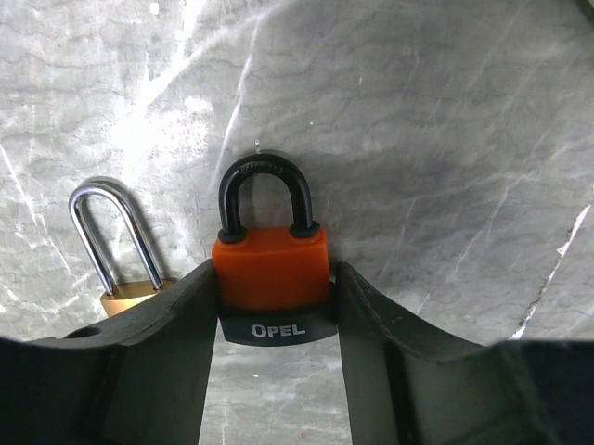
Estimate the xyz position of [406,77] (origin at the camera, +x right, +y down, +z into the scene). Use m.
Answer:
(0.035, -0.047, 0.114)

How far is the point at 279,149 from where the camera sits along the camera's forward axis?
12.7 cm

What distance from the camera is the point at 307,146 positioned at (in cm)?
12.6

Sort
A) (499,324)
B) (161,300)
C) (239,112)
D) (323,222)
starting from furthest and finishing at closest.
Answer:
(499,324) → (323,222) → (239,112) → (161,300)

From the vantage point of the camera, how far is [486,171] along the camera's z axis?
129mm

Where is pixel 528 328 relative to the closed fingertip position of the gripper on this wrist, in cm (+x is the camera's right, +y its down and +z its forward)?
(11.5, 3.1, 1.9)

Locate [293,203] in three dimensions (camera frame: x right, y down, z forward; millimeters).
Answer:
(-1, -8, 129)

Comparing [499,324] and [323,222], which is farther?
[499,324]

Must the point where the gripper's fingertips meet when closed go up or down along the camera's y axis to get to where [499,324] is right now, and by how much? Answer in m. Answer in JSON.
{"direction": "down", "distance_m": 0.028}

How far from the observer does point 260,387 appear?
19.3 centimetres

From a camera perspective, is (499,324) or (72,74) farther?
(499,324)

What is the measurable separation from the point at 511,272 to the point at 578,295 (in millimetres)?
35

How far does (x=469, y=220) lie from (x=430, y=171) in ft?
0.090

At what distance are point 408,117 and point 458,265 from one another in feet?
0.223

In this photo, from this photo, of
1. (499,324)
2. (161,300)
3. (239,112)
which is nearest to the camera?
(161,300)

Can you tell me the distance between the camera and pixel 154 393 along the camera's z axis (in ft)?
0.215

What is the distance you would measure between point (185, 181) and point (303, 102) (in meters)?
0.052

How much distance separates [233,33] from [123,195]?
7.1 cm

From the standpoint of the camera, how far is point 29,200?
5.45 inches

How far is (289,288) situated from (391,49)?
0.282 ft

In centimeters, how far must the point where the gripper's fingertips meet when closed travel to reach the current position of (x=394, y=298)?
5.3

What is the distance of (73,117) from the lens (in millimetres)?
122

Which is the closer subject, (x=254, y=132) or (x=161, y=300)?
(x=161, y=300)

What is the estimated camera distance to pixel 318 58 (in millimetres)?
112

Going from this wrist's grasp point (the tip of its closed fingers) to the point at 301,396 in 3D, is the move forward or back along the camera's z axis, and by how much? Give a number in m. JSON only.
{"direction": "forward", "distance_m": 0.047}

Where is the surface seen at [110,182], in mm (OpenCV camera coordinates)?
(-69, -16, 134)

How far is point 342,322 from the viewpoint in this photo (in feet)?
0.322
